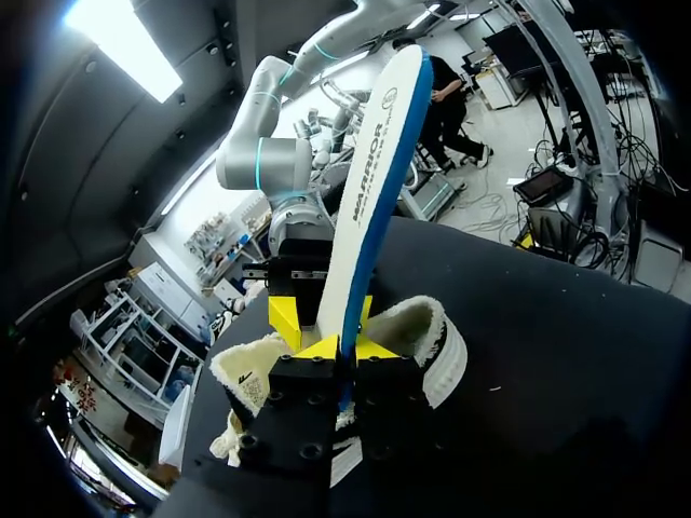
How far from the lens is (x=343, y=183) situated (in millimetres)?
1220

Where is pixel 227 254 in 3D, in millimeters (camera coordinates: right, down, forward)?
(-2440, 10, 4179)

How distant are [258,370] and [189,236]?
486.5 cm

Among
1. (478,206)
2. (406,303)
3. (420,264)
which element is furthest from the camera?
(478,206)

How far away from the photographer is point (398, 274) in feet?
0.934

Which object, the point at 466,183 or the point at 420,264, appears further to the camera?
the point at 466,183

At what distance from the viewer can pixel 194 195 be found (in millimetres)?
3734

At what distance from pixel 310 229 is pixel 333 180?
1.144 m

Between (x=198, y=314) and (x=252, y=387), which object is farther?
(x=198, y=314)

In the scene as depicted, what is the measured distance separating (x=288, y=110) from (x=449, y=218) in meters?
3.776

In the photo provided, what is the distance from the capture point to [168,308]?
9.279ft

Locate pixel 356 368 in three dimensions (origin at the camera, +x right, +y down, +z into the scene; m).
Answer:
(0.004, 0.048, 0.086)

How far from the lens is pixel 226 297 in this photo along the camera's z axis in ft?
10.954

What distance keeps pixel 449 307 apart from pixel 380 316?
7.2 centimetres

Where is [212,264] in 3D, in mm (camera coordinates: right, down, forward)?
(-2762, 231, 4072)

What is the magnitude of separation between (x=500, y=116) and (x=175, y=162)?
571.7cm

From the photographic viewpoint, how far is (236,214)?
415.0 cm

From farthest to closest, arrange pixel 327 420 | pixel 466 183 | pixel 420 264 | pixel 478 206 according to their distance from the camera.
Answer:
pixel 466 183, pixel 478 206, pixel 420 264, pixel 327 420

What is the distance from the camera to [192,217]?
3796 millimetres

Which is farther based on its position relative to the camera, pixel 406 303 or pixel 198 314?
pixel 198 314

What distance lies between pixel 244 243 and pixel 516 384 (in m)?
4.455

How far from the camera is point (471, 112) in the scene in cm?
327.7

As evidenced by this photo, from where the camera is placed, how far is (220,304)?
3433 millimetres
